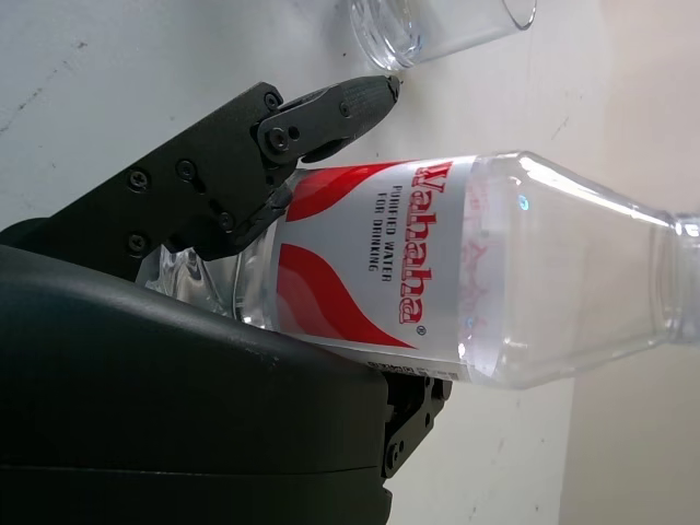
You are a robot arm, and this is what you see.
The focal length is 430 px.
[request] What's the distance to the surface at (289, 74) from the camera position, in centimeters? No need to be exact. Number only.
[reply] 21
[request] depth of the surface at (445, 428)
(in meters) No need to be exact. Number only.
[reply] 0.34
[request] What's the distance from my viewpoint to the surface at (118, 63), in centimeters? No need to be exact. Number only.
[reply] 15
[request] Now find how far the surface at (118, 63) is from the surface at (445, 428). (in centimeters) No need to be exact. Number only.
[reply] 32
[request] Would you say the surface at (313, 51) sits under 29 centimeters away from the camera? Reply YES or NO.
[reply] YES
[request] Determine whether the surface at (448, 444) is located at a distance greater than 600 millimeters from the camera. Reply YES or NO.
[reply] NO
